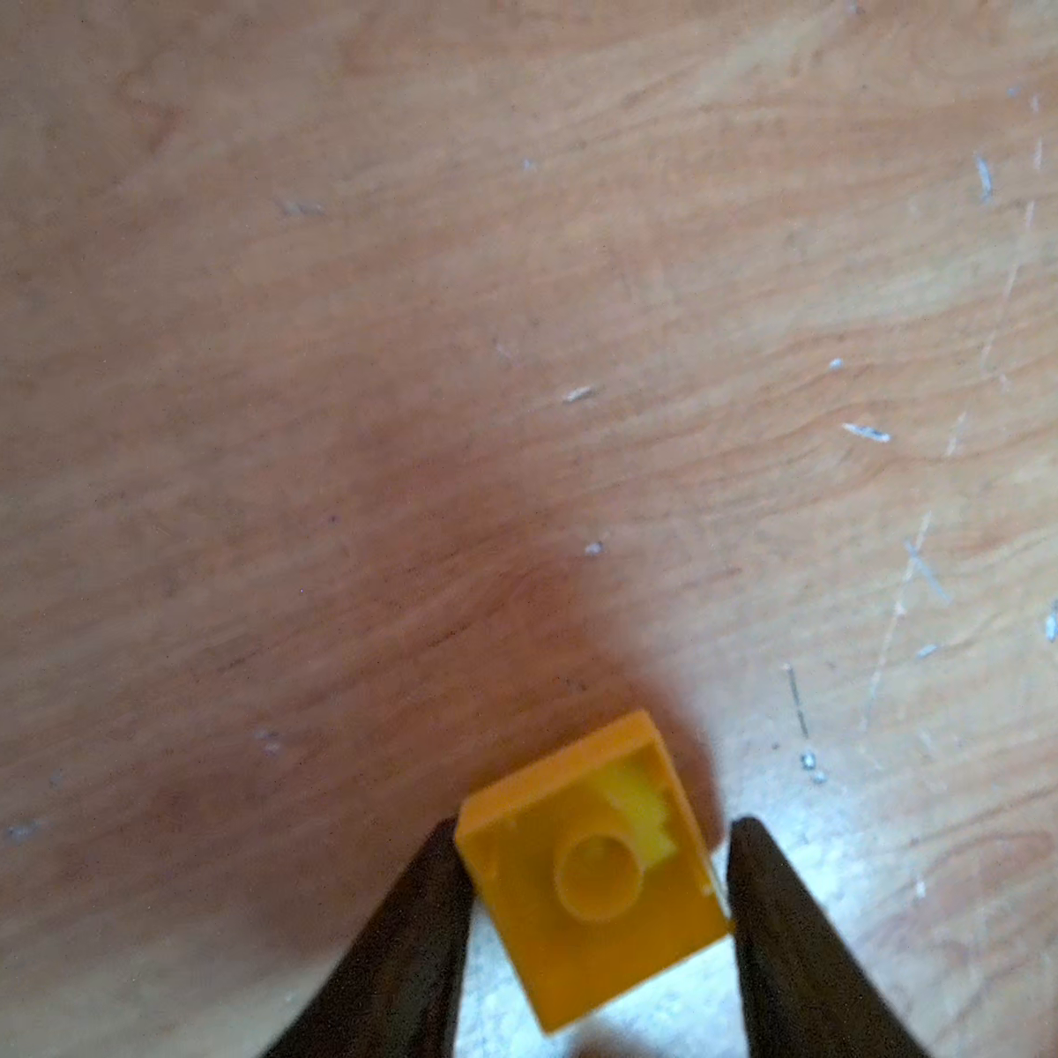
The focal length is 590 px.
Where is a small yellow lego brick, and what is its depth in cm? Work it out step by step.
Position in the image: (578, 843)
Edges: (492, 919), (696, 822)
Size in pixels = √((696 - 492)² + (919 - 822)²) = 226 px
True size ≈ 3.2 cm
Depth = focal length × true size / size in pixels = 590 × 3.2 / 226 = 8.4 cm
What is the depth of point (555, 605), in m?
0.096
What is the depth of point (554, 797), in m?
0.085
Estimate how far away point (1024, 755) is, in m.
0.108
